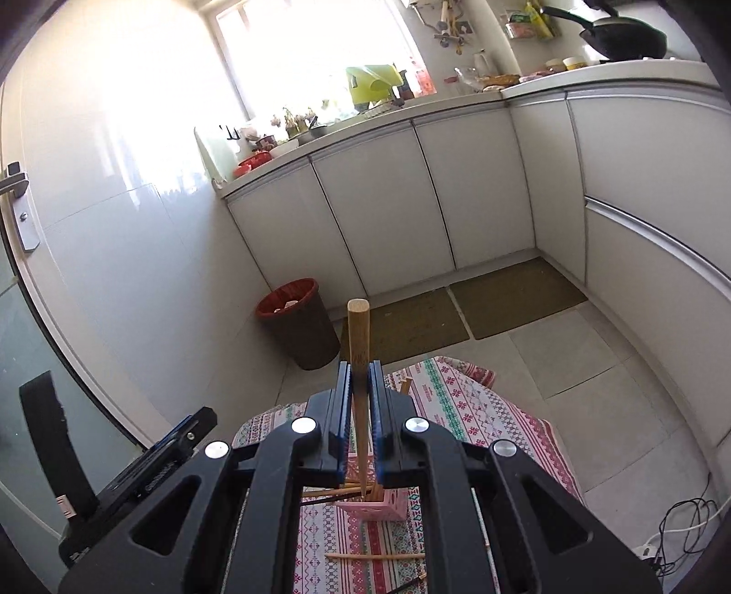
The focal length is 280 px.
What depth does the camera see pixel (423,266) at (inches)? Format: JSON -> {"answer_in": 45.5}
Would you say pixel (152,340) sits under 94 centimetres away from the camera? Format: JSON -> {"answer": true}
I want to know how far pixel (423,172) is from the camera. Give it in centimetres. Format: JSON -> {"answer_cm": 95.0}
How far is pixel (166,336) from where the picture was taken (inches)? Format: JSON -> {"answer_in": 23.5}
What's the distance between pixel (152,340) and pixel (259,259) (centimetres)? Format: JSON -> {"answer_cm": 66.8}
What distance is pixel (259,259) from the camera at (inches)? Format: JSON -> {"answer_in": 45.2}
